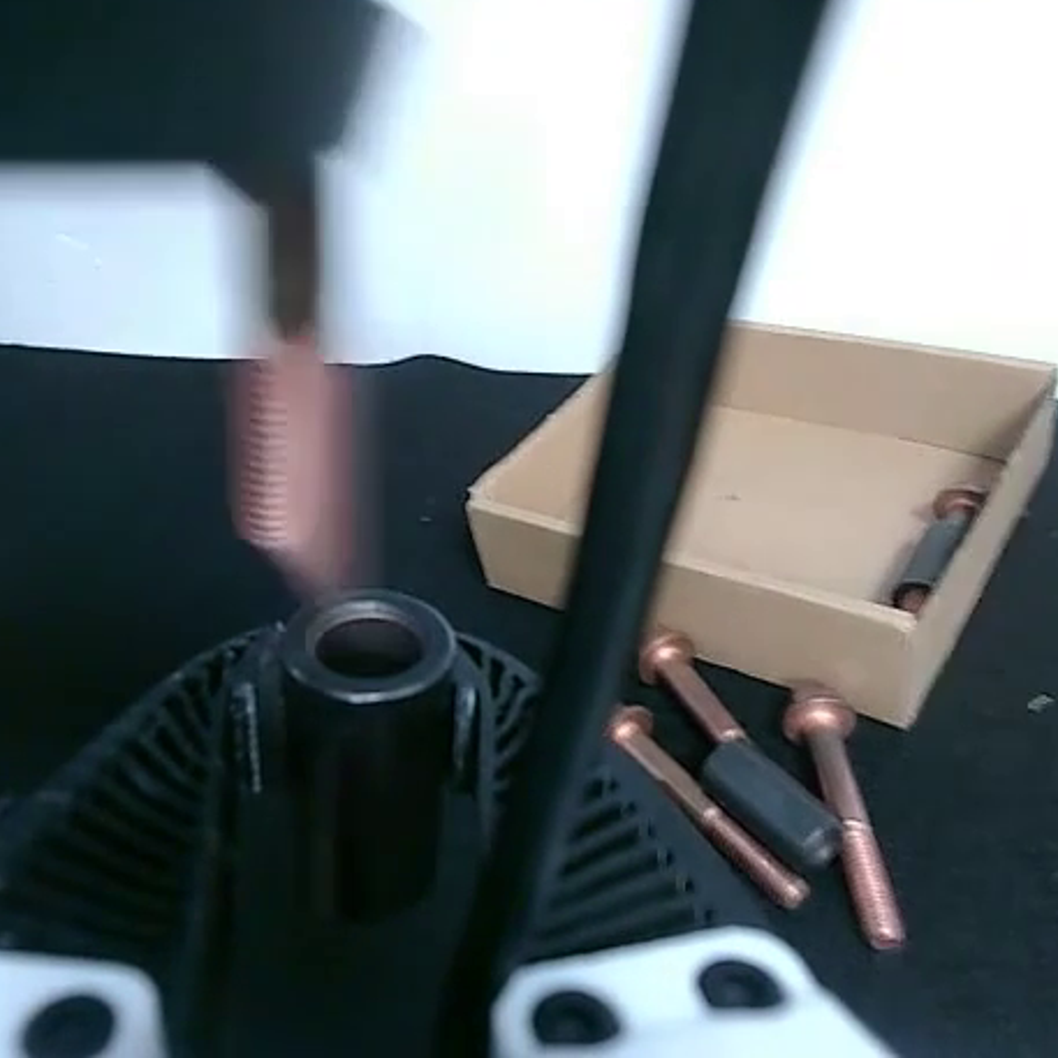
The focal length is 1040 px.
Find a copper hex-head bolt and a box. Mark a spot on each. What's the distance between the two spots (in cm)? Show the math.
Copper hex-head bolt: pixel (818, 721), depth: about 28.6 cm
Box: pixel (832, 434), depth: about 40.9 cm
Gap in the image plane: about 10.1 cm
Depth gap = 40.9 - 28.6 = 12.3 cm
Distance = sqrt(gap in the image plane^2 + depth gap^2) = sqrt(10.1^2 + 12.3^2) = 15.9 cm
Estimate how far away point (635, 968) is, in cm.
7.8
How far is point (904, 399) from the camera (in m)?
0.385
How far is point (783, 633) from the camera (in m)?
0.292
